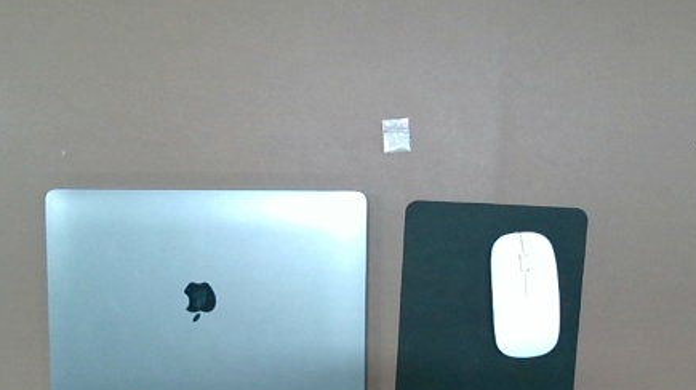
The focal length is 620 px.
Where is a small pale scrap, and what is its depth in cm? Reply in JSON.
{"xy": [396, 128], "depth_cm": 55.7}
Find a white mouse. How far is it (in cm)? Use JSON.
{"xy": [524, 264], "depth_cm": 54.0}
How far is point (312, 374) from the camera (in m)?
0.58
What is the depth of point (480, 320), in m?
0.57
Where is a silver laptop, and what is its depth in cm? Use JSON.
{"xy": [200, 302], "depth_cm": 57.8}
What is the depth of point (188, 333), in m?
0.58
